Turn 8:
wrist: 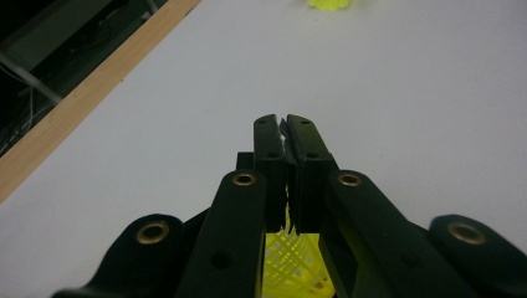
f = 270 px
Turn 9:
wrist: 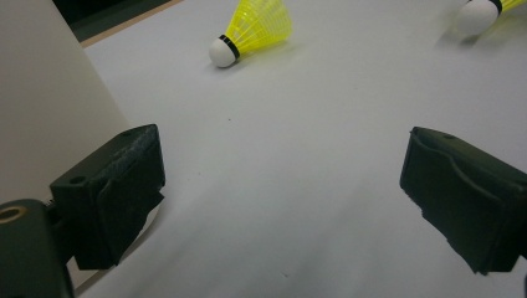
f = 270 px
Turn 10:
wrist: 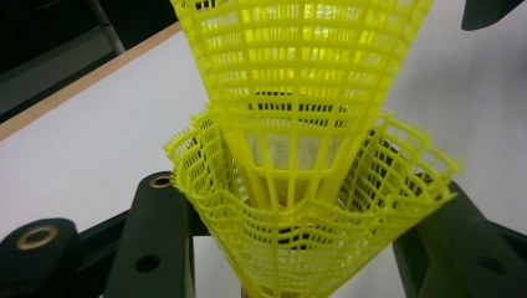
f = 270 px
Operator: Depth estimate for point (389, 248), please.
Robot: 14.6 centimeters.
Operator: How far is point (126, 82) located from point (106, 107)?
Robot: 5.7 centimeters.
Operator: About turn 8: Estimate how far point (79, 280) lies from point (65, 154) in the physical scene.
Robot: 13.1 centimeters.
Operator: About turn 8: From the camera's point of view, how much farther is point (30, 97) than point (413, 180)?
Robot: 130.9 centimeters.
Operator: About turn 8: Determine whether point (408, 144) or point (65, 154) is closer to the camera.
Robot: Point (408, 144).
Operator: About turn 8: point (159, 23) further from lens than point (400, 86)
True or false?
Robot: True.
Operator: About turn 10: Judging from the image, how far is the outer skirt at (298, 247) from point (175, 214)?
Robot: 3.1 centimeters.
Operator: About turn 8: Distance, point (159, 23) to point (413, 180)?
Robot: 38.8 centimeters.
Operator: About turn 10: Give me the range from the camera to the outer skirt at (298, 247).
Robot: 6.1 centimeters.
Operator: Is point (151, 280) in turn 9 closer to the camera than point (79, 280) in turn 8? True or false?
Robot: True.
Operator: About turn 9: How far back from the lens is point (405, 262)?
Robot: 12.2 centimeters.
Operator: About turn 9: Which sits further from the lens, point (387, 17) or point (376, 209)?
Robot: Point (387, 17).
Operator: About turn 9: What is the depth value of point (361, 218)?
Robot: 14.0 centimeters.
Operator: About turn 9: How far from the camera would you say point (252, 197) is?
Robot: 15.9 centimeters.
